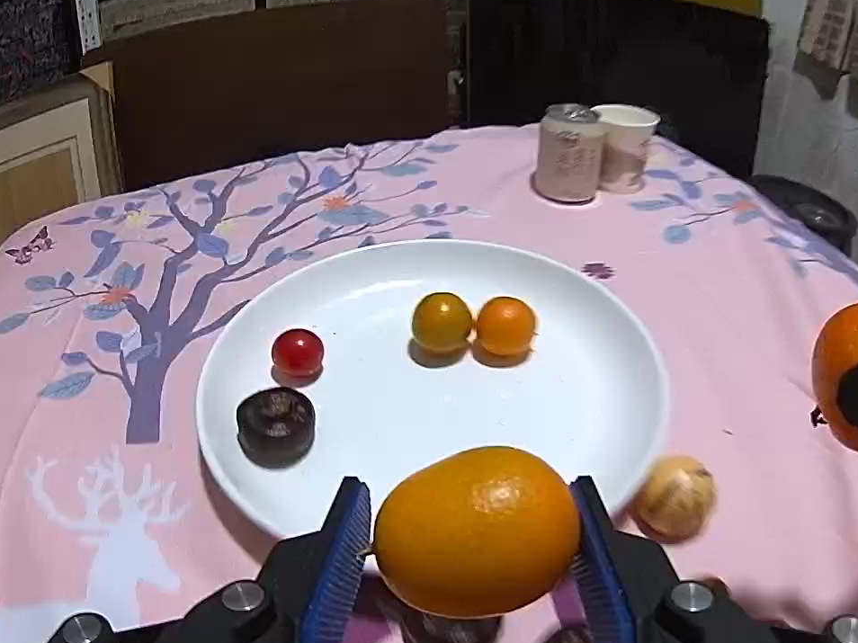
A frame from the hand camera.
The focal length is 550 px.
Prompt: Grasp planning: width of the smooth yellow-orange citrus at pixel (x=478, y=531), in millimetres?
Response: 39 millimetres

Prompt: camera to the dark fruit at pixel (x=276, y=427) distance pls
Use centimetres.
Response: 26.3 centimetres

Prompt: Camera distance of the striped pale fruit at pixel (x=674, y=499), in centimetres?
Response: 24.2 centimetres

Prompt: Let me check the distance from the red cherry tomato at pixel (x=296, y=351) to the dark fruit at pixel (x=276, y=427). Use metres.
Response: 0.059 metres

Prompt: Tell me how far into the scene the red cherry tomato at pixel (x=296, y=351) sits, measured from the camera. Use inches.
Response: 12.1 inches

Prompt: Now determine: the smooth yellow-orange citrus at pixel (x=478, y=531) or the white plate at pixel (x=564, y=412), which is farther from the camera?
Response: the white plate

